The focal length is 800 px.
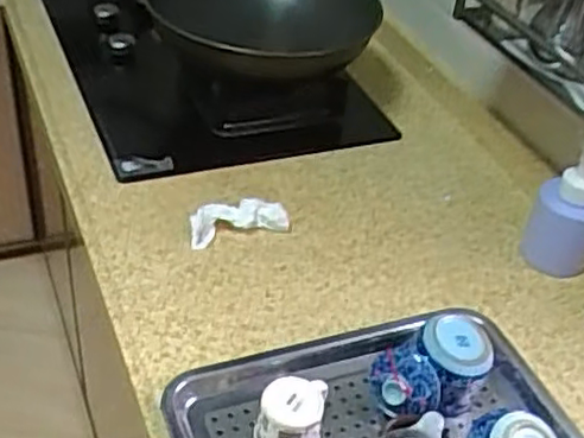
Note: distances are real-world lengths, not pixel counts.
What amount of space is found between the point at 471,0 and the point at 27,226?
4.281 feet

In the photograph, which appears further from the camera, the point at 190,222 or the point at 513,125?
the point at 513,125

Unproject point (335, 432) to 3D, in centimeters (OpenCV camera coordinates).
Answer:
(4.0, 19.7, 73.3)

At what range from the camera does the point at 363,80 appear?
122.0cm

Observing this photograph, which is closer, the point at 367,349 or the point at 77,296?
the point at 367,349

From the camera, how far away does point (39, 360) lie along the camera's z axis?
178.5 cm

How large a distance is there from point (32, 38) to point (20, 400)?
2.586 feet

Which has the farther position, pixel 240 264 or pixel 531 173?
pixel 531 173

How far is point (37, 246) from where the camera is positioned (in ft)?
6.361

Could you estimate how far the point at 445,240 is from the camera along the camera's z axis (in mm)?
993

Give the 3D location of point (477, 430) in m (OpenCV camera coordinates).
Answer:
(0.161, 0.183, 0.687)

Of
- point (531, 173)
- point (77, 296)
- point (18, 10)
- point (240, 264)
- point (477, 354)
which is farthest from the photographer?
point (77, 296)

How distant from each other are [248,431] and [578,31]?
0.538 metres

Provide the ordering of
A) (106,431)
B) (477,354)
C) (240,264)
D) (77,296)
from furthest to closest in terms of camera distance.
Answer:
(77,296)
(106,431)
(240,264)
(477,354)

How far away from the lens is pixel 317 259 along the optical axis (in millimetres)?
947

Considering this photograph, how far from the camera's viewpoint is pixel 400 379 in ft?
2.342

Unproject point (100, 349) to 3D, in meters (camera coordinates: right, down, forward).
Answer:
(-0.436, 0.297, 1.816)

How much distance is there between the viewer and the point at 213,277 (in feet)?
2.990

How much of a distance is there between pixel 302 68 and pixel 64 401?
3.355 feet

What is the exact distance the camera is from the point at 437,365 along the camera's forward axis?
72.1 cm

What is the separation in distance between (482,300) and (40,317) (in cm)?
124.1

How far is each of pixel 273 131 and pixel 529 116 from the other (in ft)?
1.131

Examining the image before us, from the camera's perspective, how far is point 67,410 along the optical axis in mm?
1710
